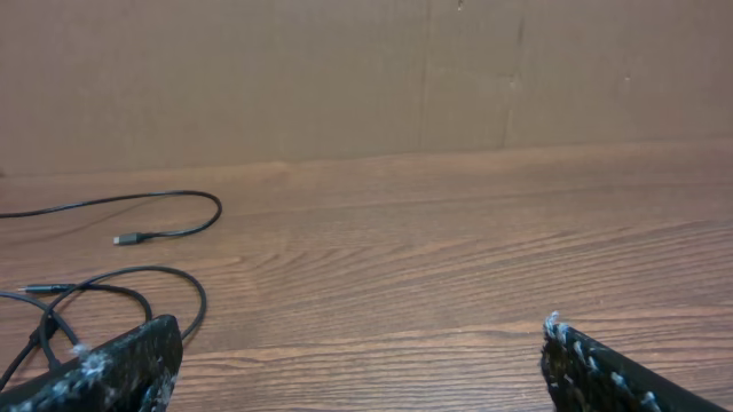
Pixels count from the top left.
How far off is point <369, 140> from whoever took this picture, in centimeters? 60.4 cm
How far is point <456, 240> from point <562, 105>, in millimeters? 369 mm
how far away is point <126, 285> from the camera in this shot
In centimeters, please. 35.6 cm
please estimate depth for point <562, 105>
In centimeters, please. 61.4 cm
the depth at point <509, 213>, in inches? 17.9 in
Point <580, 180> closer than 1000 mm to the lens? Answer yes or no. yes
